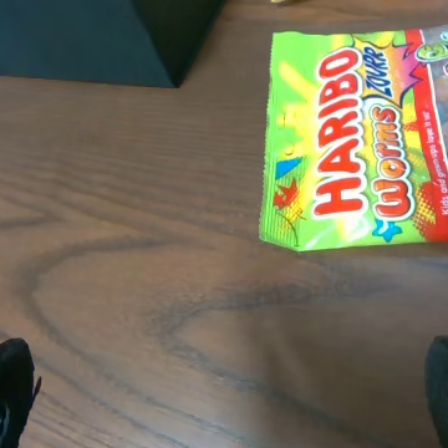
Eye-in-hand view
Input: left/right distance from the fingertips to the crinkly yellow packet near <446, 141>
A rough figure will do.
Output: 0.11 m right
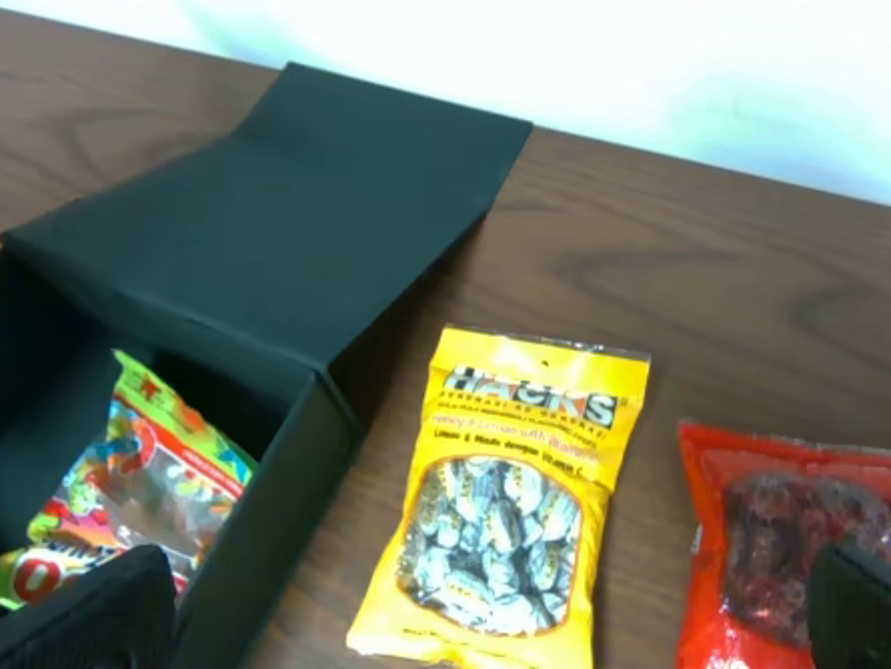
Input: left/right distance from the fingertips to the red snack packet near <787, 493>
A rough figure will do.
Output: 0.14 m right
